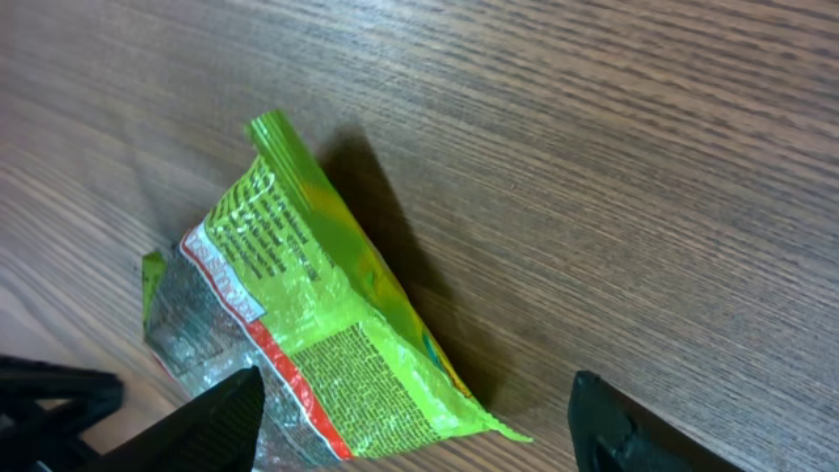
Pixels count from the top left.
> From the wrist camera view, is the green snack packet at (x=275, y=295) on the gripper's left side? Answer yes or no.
yes
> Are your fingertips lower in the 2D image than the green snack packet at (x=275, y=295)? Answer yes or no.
yes
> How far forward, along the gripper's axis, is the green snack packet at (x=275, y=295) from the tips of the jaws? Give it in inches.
2.3in
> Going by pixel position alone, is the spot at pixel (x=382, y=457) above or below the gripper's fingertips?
below
